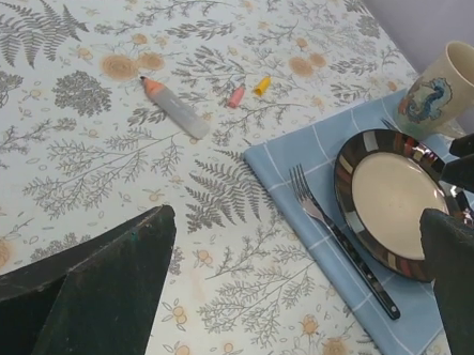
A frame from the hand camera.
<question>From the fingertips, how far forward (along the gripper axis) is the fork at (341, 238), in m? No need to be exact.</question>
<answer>approximately 0.17 m</answer>
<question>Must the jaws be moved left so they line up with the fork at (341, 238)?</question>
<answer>no</answer>
